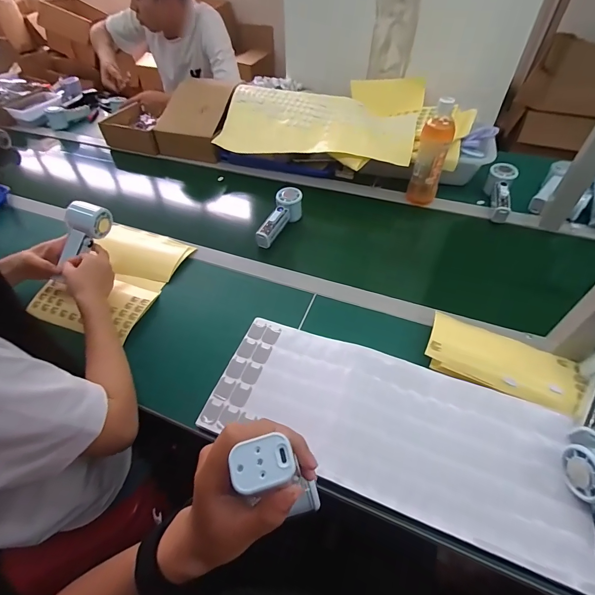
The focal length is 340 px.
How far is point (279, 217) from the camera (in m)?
0.71
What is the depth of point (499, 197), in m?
0.75
